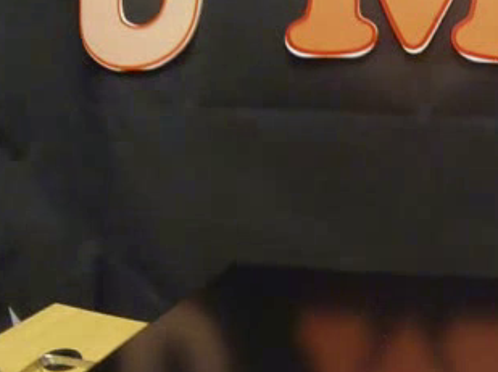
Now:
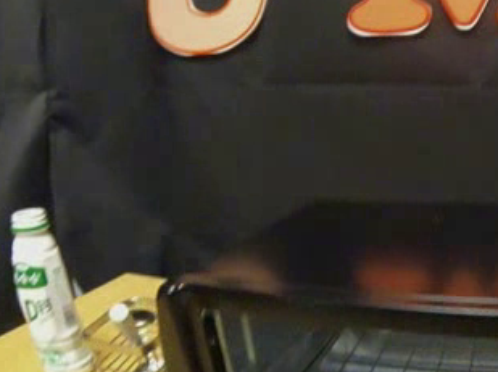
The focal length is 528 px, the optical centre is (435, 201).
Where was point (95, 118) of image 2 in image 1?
[25, 135]
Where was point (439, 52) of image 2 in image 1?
[384, 76]
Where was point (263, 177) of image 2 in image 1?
[192, 207]
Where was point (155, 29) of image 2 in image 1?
[86, 41]
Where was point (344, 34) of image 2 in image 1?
[281, 54]
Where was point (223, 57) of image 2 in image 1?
[153, 74]
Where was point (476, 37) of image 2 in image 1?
[425, 62]
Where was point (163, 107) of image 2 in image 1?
[93, 126]
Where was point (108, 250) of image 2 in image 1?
[38, 276]
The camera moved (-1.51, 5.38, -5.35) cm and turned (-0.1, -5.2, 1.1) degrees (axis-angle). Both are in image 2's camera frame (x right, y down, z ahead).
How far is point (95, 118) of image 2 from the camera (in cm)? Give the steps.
Same point in image 1: (25, 135)
Lens distortion: too large to triangulate
Depth ≈ 77.5 cm
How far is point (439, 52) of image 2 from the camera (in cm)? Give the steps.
Same point in image 1: (384, 76)
Lens distortion: too large to triangulate
Depth ≈ 65.9 cm
